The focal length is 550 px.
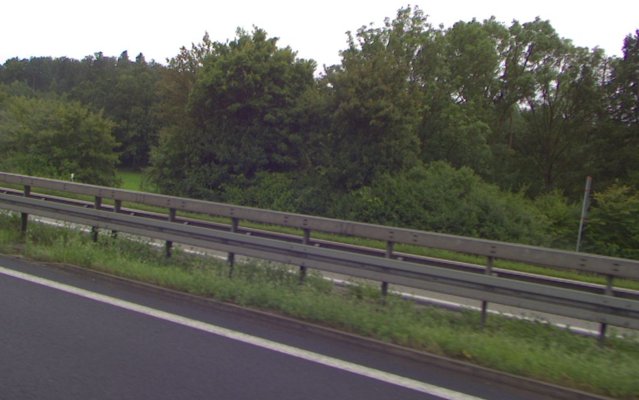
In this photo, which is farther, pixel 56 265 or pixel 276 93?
pixel 276 93

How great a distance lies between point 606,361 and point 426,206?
60.4 feet

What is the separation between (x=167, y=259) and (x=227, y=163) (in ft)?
66.0

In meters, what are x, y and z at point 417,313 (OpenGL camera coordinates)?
(1.26, -1.42, -7.29)

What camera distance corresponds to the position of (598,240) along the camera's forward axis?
3191 cm

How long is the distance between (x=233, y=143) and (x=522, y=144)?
4695 cm

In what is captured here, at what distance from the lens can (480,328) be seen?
7.49m

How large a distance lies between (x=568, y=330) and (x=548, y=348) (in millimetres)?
1094

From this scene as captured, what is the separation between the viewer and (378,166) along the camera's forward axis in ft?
83.9

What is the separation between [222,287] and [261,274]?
2.42ft

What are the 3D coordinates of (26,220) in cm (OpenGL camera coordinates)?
(-628, -41, -1121)

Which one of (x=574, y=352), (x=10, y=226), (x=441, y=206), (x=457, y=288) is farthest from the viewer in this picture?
(x=441, y=206)

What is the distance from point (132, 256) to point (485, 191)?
60.7 feet

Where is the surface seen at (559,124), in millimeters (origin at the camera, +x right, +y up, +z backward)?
(23126, 7008, -55907)

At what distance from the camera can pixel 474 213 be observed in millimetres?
22954

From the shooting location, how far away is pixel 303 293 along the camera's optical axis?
308 inches

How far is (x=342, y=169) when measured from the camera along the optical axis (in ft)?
85.7

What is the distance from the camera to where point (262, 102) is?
27118 mm

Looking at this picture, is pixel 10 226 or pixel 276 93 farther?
pixel 276 93

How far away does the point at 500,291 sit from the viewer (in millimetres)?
7034

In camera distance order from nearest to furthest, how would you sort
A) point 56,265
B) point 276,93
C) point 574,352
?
point 574,352, point 56,265, point 276,93

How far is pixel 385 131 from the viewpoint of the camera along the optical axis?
85.7 feet
